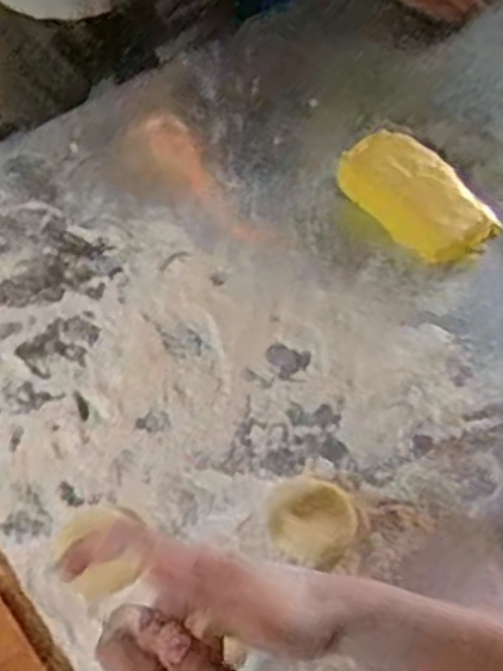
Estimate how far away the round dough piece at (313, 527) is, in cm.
62.4
